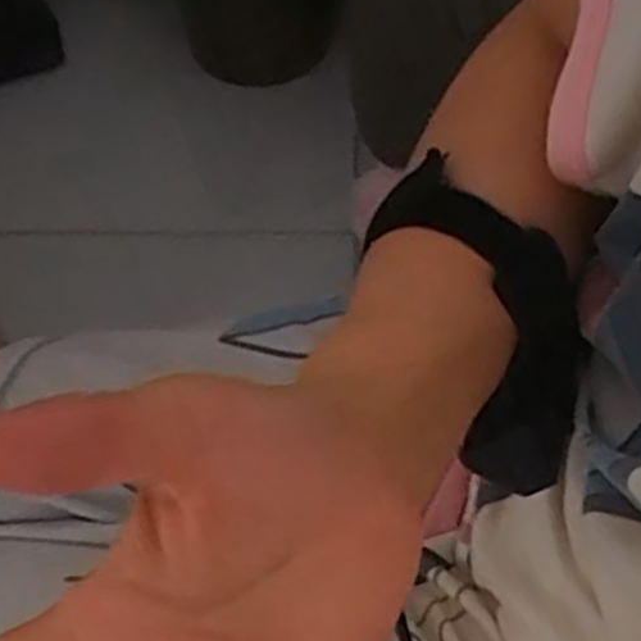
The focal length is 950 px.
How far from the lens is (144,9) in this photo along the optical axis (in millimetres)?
1303

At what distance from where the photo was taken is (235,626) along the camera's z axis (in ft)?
0.70

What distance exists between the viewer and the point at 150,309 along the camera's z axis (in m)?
1.28

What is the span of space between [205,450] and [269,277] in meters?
1.09

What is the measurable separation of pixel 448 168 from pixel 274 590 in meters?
0.16

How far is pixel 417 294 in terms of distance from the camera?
0.29 meters

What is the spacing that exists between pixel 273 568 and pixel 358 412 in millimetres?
49

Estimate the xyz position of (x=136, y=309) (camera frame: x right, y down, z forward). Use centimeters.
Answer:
(-23.9, -1.1, 127.0)

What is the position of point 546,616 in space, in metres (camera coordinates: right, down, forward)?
(0.086, 0.113, 0.351)

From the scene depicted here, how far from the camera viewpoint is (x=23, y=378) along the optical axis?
48.9cm

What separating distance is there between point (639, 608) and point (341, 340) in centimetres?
12.7

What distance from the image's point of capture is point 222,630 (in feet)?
0.70

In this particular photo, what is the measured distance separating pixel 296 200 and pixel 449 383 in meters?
1.02

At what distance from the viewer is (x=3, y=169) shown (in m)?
1.50

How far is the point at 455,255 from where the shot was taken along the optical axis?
0.30 meters

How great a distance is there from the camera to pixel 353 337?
281 millimetres

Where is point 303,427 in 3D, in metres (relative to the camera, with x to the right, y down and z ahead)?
(-0.004, 0.027, 0.235)

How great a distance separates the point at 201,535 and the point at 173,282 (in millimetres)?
1079
